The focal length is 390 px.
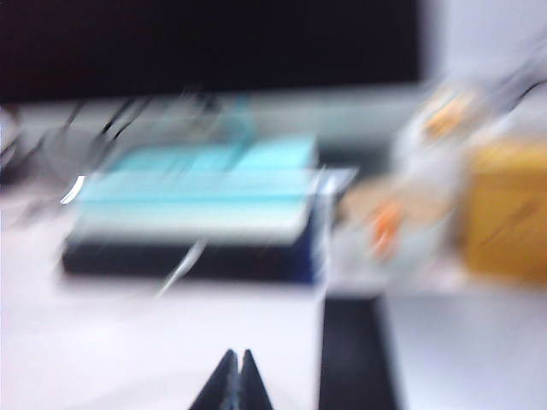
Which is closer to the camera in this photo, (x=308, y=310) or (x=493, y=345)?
(x=493, y=345)

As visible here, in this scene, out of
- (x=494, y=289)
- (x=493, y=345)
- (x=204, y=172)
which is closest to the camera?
(x=493, y=345)

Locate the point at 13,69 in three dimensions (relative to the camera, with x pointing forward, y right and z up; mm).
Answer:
(442, -301, 153)

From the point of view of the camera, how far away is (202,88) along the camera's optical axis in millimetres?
429

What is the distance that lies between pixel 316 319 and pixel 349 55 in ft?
0.86

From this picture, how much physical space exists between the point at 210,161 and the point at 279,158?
3.30 inches

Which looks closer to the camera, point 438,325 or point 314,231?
point 438,325

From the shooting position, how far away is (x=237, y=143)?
1.727 ft

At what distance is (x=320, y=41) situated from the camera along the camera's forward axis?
39.3cm

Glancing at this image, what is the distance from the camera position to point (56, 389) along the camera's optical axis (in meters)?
0.29

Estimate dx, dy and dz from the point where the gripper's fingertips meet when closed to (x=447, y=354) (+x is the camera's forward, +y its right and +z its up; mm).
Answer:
(175, 126, -68)

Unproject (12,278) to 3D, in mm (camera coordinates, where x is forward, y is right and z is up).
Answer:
(435, -297, -84)

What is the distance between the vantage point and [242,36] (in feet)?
1.31

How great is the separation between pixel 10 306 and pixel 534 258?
0.51 metres

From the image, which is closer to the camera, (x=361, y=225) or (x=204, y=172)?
(x=361, y=225)

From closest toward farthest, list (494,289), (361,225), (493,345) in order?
(493,345) → (494,289) → (361,225)

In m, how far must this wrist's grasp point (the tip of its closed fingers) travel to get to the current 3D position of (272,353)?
0.23

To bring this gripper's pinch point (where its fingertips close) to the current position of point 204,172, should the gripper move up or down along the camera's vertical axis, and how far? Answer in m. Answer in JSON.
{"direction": "up", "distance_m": 0.070}

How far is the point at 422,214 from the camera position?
1.164 ft

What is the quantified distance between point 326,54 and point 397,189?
0.512 feet

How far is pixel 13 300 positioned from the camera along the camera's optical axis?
39.7 cm

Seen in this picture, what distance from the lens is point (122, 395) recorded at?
0.930 ft

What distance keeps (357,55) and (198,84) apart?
172 millimetres

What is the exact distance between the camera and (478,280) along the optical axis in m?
0.34

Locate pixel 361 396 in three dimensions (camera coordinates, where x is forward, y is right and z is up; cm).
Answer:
(26.6, 5.6, -13.1)

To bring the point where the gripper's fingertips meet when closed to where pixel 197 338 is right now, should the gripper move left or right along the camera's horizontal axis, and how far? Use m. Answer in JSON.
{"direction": "left", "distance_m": 0.060}

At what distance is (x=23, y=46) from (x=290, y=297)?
1.302ft
